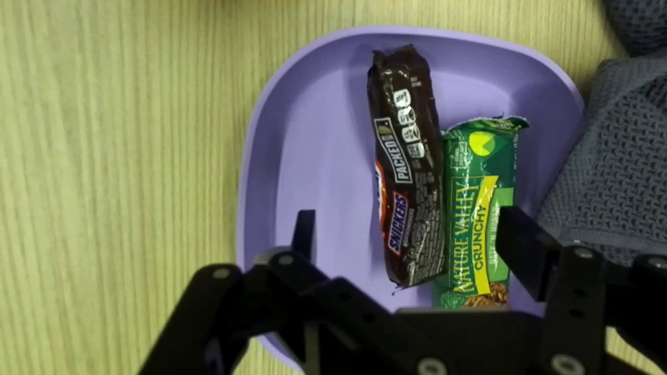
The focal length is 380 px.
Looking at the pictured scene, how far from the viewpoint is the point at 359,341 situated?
8.0 centimetres

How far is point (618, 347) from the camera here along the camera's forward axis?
10.59 inches

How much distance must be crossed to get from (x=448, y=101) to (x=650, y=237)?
0.418ft

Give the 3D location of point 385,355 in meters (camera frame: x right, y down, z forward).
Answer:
(0.010, 0.032, 0.073)

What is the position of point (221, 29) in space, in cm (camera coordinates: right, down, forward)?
(-5.8, -8.0, 19.2)

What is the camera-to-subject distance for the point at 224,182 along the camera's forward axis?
20.8 cm

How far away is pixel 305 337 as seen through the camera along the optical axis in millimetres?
102

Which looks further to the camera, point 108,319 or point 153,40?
point 108,319

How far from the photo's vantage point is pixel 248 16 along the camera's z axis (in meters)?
0.193

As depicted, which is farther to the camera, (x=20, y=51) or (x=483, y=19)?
(x=483, y=19)

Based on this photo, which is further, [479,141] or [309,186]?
[309,186]

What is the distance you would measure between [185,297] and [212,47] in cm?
13.8

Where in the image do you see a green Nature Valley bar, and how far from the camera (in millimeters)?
(477, 208), 199 millimeters

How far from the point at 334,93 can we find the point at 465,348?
0.151 meters

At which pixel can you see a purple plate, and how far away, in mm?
(323, 157), 212 mm

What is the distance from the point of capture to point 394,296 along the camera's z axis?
23.6cm

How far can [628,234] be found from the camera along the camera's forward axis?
0.203m

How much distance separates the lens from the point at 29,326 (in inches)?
8.18

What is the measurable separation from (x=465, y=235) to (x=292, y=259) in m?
0.115
